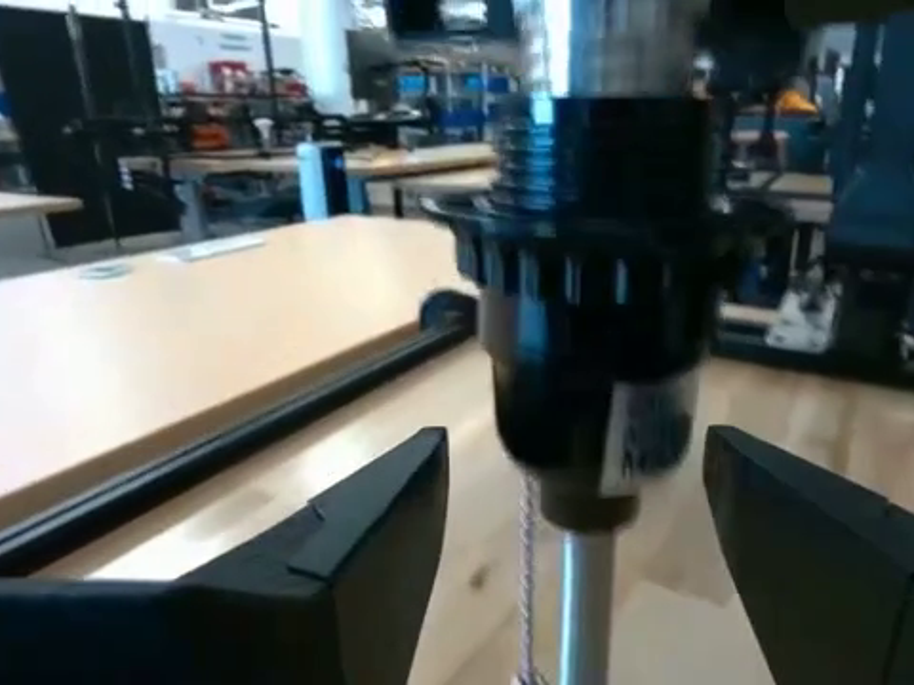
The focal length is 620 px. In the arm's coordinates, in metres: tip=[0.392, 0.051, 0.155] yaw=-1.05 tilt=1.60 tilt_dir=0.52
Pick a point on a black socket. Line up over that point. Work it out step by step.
Black socket: pixel (600, 324)
Going straight down, the gripper lands at: (586, 455)
Error right in the image ≈ 0.000 m
Error up in the image ≈ -0.012 m, ignoring height (the point only appears above the landing spot because of the viewpoint)
Image right, in the arm's axes = (cos(yaw), sin(yaw)) = (cos(-1.05), sin(-1.05)) = (0.498, -0.867)
Image up, in the arm's axes = (-sin(yaw), cos(yaw)) = (0.867, 0.498)
Move = error right × image right + error up × image up = 0.000 × (0.498, -0.867) + (-0.012) × (0.867, 0.498) = (-0.010, -0.006) m
Goal = tip + move = (0.392, 0.051) + (-0.010, -0.006) = (0.382, 0.045) m
Distance to move = √((-0.010)² + (-0.006)²) = 0.012 m
Lined up to begin with (within 0.02 m)? 0.012 < 0.02, so yes
